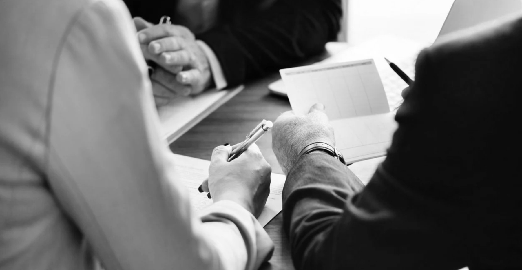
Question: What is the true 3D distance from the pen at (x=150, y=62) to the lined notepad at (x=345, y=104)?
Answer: 41cm.

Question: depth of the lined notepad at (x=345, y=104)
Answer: 118cm.

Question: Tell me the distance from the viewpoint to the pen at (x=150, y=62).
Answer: 135cm.

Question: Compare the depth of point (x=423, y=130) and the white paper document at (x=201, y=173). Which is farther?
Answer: The white paper document at (x=201, y=173).

